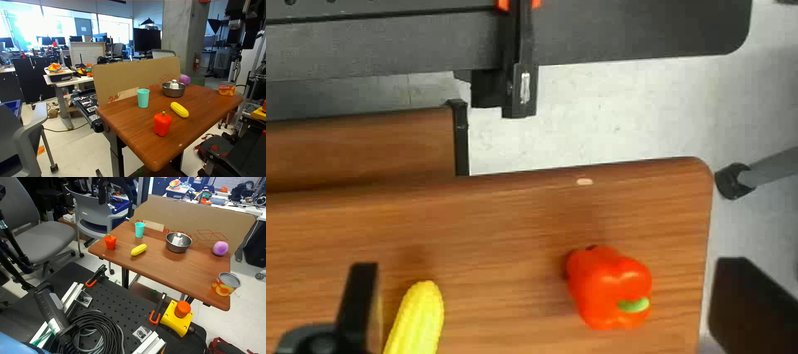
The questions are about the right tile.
width of the red-orange pepper located at x=609, y=286 in scene ... 54 millimetres
lens-to-red-orange pepper located at x=609, y=286 distance ... 382 millimetres
